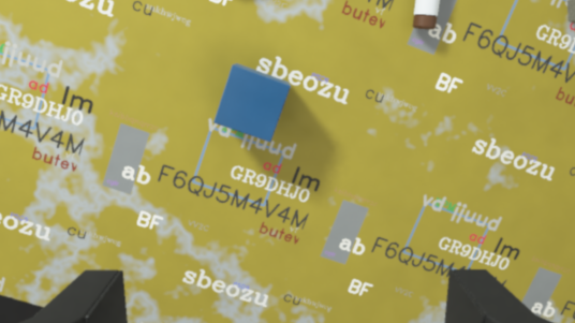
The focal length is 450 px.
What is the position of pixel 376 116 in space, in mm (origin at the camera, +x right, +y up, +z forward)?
(68, 35, 349)

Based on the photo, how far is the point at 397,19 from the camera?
13.07 inches

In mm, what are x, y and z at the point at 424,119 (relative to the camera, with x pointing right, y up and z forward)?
(106, 32, 350)

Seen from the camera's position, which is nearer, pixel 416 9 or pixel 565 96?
pixel 416 9

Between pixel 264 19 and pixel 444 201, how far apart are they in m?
0.201

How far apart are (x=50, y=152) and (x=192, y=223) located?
0.388 ft

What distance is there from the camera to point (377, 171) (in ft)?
1.178

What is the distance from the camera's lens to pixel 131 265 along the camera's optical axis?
0.371 m

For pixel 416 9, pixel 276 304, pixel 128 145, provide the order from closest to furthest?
pixel 416 9 < pixel 128 145 < pixel 276 304

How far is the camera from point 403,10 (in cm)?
33.1

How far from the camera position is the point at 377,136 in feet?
1.156

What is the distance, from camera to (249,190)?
0.359 m

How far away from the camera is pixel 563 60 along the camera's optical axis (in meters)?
0.343

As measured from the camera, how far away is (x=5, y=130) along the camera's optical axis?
34.2 cm

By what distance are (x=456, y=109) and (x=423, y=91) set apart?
0.031 meters

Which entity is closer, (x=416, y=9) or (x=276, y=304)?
(x=416, y=9)

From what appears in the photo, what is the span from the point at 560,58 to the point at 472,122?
81mm

